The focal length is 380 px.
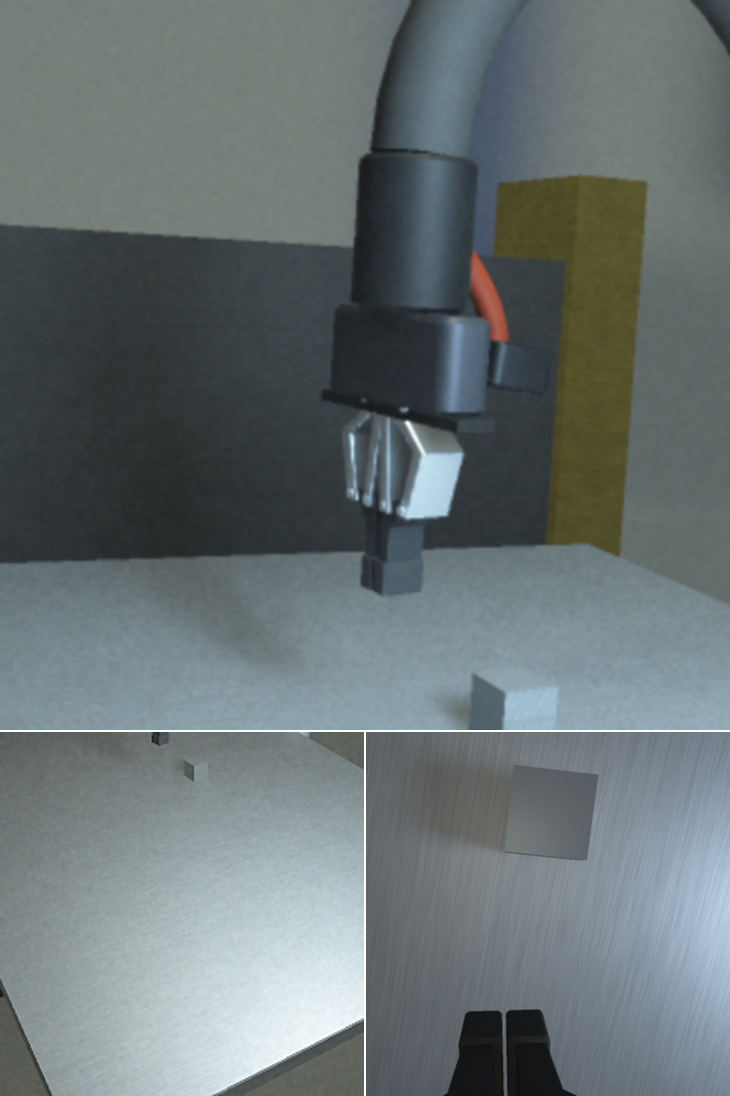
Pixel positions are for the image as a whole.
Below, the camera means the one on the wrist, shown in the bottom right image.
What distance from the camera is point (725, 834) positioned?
0.190 m

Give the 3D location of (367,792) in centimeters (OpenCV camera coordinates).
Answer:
(-8.3, -5.5, 16.8)

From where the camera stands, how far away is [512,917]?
0.604 feet

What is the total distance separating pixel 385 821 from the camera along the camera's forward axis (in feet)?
0.560

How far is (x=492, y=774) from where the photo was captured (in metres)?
0.173

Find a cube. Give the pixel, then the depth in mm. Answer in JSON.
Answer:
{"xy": [550, 812], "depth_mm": 147}

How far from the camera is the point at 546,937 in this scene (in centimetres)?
18.8

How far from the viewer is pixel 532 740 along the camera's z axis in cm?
17.3

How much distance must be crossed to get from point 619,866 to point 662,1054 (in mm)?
100

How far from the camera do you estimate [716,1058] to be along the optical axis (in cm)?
20.7

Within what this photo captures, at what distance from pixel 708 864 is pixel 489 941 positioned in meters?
0.112

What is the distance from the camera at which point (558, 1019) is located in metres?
0.194

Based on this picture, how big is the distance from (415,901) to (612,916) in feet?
0.312

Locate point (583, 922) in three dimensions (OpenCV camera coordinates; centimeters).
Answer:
(1.7, 0.4, 18.8)
